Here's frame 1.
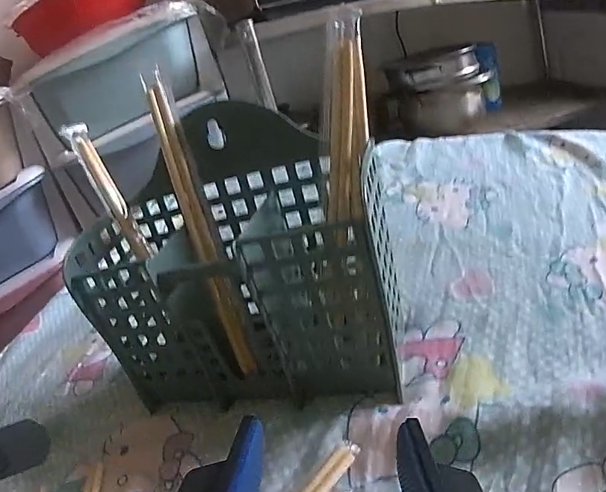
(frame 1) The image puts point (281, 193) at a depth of 0.267 meters.
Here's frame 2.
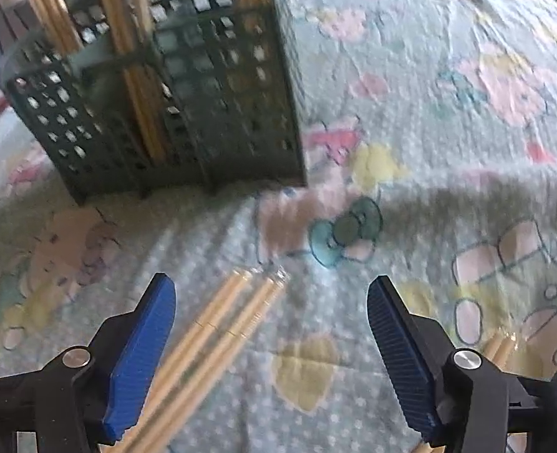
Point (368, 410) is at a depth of 0.137 meters.
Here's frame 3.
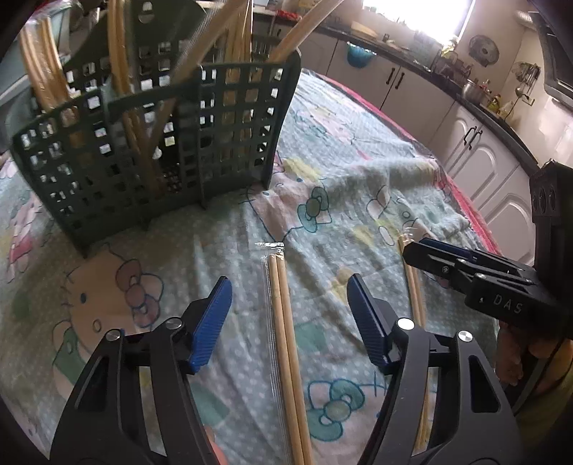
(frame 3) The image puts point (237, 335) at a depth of 0.113 meters.
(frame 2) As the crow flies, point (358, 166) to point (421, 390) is 0.155 meters.
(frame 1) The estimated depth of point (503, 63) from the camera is 1.385 meters.
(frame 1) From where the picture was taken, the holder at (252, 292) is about 0.215 meters away.
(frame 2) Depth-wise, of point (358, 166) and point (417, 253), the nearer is point (417, 253).
